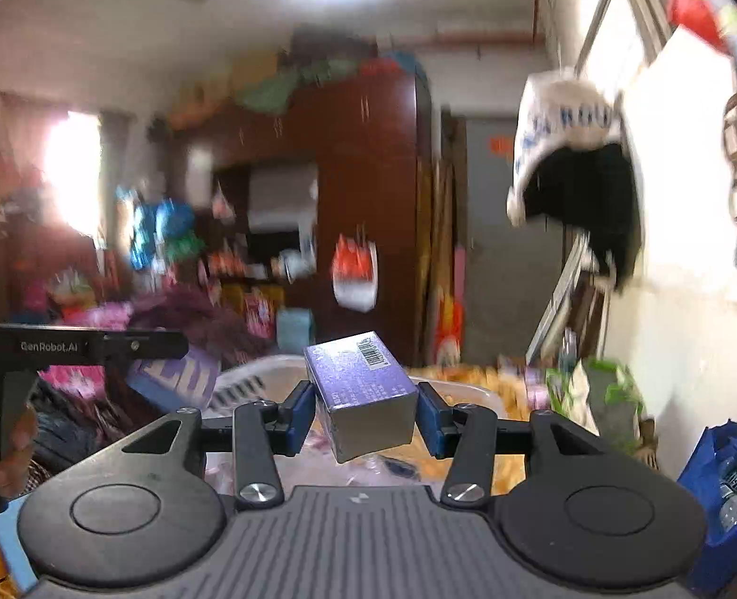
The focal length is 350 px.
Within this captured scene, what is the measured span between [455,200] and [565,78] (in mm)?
1689

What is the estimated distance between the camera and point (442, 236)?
2685mm

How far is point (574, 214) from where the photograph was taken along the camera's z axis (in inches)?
41.79

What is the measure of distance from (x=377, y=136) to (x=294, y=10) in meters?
1.564

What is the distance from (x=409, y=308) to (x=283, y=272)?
3.547ft

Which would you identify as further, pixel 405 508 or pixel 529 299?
pixel 529 299

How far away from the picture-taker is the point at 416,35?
2.520 meters

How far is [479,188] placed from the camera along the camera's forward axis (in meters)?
2.522

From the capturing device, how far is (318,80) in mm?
2488

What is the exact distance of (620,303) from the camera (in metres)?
1.128

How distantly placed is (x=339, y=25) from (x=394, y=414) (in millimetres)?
3592

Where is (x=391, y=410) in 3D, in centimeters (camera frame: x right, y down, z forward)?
(0.8, 4.0, 12.2)

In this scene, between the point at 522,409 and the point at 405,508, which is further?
the point at 522,409

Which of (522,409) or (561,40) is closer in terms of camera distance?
(522,409)

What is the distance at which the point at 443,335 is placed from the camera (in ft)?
8.539

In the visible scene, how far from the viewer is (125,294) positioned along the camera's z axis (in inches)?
116.05

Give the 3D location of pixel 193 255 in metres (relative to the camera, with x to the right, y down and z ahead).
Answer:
(-1.624, -0.411, 2.975)

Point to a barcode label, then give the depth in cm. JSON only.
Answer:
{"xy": [371, 354], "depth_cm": 14.2}

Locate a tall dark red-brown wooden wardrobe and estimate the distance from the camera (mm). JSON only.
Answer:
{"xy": [359, 189], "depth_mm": 2511}
